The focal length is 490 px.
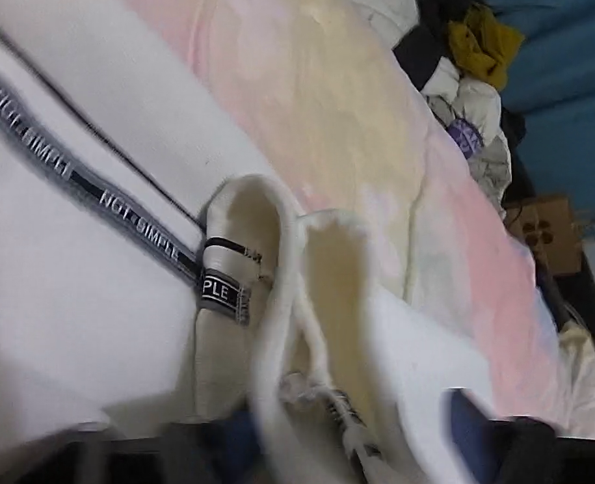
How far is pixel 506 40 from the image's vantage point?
48.38 inches

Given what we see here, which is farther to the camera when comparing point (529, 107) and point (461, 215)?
point (529, 107)

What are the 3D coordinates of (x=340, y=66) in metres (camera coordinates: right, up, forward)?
(0.038, 0.169, 0.446)

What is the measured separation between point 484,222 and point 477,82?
68.3 cm

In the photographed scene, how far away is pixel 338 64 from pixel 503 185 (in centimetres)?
102.9

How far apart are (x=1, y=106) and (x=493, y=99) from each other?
121.1cm

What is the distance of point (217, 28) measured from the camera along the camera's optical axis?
30.8 cm

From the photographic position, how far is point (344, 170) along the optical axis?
0.398 meters

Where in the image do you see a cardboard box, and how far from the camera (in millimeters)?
(546, 233), 1664 millimeters

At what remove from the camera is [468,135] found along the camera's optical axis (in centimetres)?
114.7

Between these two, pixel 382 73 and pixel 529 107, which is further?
pixel 529 107

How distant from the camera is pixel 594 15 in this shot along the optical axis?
1296 millimetres

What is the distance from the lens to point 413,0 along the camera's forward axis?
1.121 m

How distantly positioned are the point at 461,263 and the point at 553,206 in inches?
52.92

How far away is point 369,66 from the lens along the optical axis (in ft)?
1.628

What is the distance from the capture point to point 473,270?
56.3 cm

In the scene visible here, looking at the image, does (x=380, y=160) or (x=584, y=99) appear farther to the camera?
(x=584, y=99)

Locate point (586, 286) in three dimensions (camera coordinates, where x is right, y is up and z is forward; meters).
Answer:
(1.118, -0.159, 1.656)
